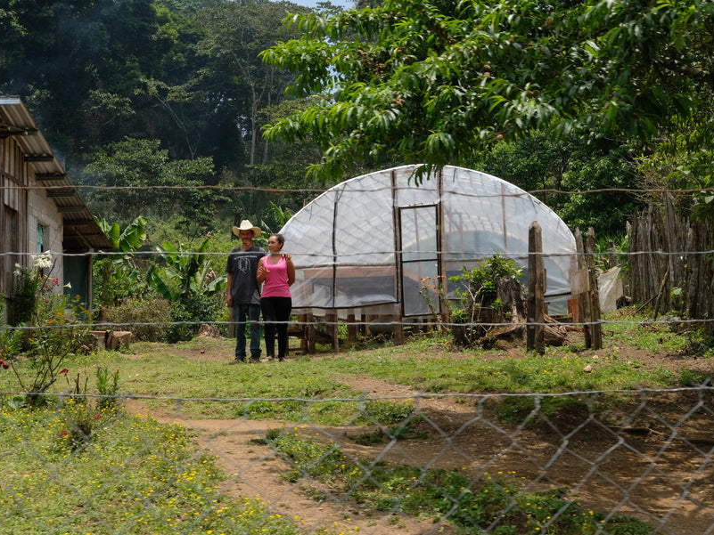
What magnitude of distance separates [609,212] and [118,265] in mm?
13308

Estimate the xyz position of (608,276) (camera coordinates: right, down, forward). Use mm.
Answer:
(5390, 191, 15971)

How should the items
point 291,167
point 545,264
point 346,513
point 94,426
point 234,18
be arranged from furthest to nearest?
point 234,18
point 291,167
point 545,264
point 94,426
point 346,513

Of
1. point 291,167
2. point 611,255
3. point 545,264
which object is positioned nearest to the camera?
point 545,264

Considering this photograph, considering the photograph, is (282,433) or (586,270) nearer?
(282,433)

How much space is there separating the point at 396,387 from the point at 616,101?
395 centimetres

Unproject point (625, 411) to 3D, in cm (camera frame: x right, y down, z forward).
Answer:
(226, 121, 626)

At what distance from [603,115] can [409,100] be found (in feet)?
5.21

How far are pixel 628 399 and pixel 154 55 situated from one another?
37.5 m

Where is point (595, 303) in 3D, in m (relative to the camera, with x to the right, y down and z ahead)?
(3.01, 0.46, 9.42)

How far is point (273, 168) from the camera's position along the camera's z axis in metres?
33.5

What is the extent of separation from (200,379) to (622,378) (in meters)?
4.47

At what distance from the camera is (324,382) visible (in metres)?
7.56

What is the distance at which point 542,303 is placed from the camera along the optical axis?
30.5 ft

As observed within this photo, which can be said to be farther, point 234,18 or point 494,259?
point 234,18

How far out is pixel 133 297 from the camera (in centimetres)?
1867

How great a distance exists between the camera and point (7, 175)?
11.5 m

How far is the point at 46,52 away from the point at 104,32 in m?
2.92

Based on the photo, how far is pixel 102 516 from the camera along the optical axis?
390 centimetres

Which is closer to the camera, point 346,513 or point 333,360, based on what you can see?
point 346,513

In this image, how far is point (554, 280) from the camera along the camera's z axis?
506 inches

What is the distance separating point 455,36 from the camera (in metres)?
6.03

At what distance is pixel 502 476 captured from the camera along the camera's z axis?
15.6ft
